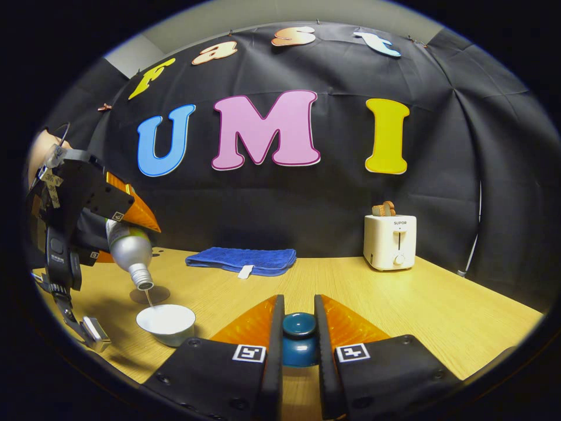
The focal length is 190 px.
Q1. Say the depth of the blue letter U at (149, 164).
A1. approximately 573 millimeters

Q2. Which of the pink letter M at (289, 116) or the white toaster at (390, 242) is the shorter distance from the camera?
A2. the white toaster

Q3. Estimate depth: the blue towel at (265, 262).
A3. approximately 552 millimeters

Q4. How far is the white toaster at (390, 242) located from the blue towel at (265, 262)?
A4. approximately 368 millimeters

